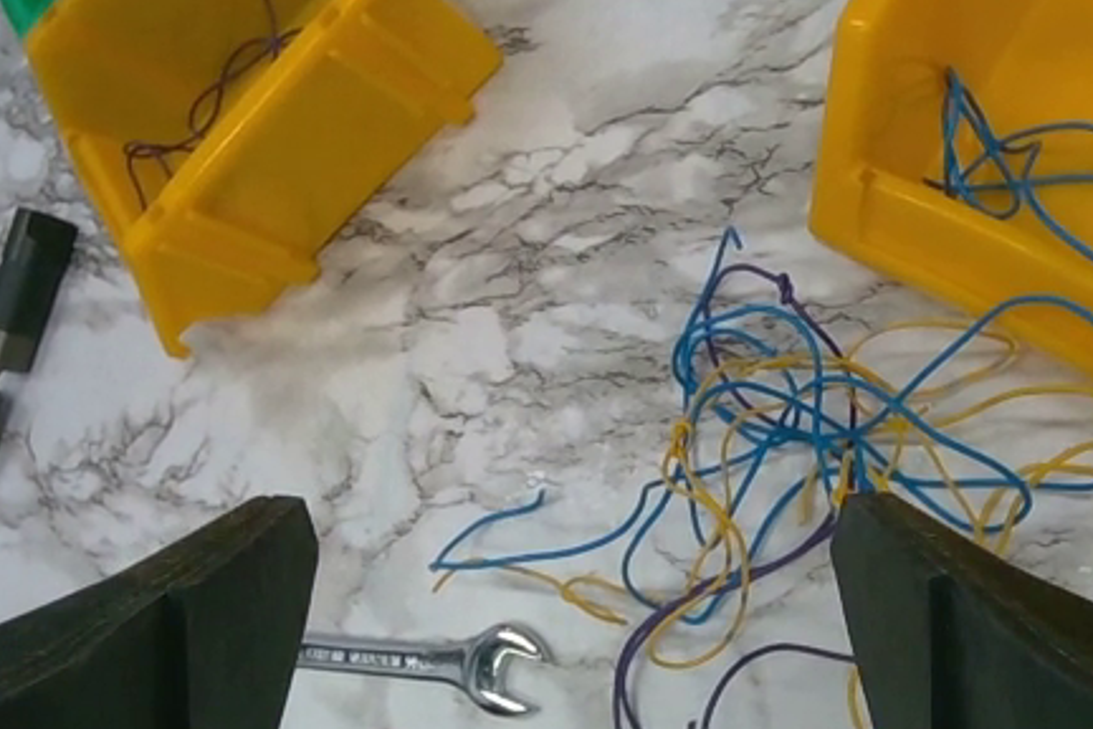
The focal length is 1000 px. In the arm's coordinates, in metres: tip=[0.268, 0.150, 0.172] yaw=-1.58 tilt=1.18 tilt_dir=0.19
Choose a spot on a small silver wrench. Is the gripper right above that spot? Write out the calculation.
Small silver wrench: pixel (471, 666)
Where the gripper would land: (834, 583)
Offset right in the picture ~ -0.121 m
Offset up in the picture ~ -0.022 m
Picture right, in the arm's axes = (cos(yaw), sin(yaw)) = (cos(-1.58), sin(-1.58)) = (-0.009, -1.000)
Picture up, in the arm's axes = (-sin(yaw), cos(yaw)) = (1.000, -0.009)
Move = offset right * picture right + offset up * picture up = -0.121 * (-0.009, -1.000) + (-0.022) * (1.000, -0.009) = (-0.021, 0.121) m
Goal = tip + move = (0.268, 0.150) + (-0.021, 0.121) = (0.247, 0.271) m
Distance to move = sqrt((-0.021)**2 + 0.121**2) = 0.123 m
Lined up (within 0.02 m)? 0.123 >= 0.02, so no
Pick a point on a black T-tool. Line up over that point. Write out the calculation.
Black T-tool: pixel (16, 287)
Where the gripper would land: (834, 583)
Offset right in the picture ~ -0.360 m
Offset up in the picture ~ 0.146 m
Picture right, in the arm's axes = (cos(yaw), sin(yaw)) = (cos(-1.58), sin(-1.58)) = (-0.009, -1.000)
Picture up, in the arm's axes = (-sin(yaw), cos(yaw)) = (1.000, -0.009)
Move = offset right * picture right + offset up * picture up = -0.360 * (-0.009, -1.000) + 0.146 * (1.000, -0.009) = (0.149, 0.359) m
Goal = tip + move = (0.268, 0.150) + (0.149, 0.359) = (0.417, 0.509) m
Distance to move = sqrt(0.149**2 + 0.359**2) = 0.389 m
Lined up before the move (within 0.02 m)? 0.389 >= 0.02, so no
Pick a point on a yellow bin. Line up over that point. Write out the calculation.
Yellow bin: pixel (218, 224)
Where the gripper would land: (834, 583)
Offset right in the picture ~ -0.187 m
Offset up in the picture ~ 0.124 m
Picture right, in the arm's axes = (cos(yaw), sin(yaw)) = (cos(-1.58), sin(-1.58)) = (-0.009, -1.000)
Picture up, in the arm's axes = (-sin(yaw), cos(yaw)) = (1.000, -0.009)
Move = offset right * picture right + offset up * picture up = -0.187 * (-0.009, -1.000) + 0.124 * (1.000, -0.009) = (0.126, 0.186) m
Goal = tip + move = (0.268, 0.150) + (0.126, 0.186) = (0.394, 0.336) m
Distance to move = sqrt(0.126**2 + 0.186**2) = 0.225 m
Lined up before the move (within 0.02 m)? 0.225 >= 0.02, so no
